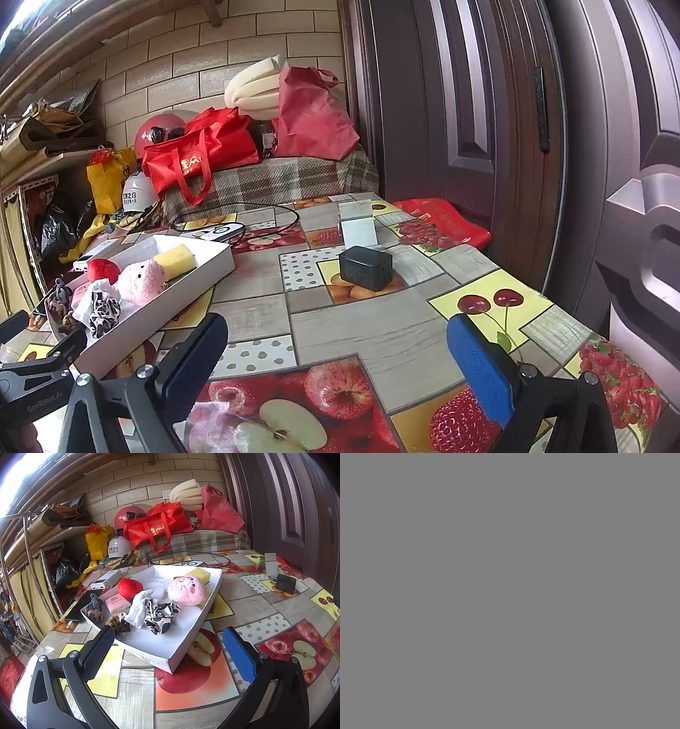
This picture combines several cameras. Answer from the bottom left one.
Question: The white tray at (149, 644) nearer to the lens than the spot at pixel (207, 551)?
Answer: Yes

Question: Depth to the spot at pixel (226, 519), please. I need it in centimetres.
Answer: Approximately 62.6cm

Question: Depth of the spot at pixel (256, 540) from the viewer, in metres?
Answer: Approximately 0.678m

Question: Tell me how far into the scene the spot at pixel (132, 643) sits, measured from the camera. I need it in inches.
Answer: Approximately 8.1in

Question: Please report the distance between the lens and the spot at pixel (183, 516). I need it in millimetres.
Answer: Approximately 694mm

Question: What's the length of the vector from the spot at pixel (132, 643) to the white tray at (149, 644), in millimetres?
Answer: Approximately 30mm

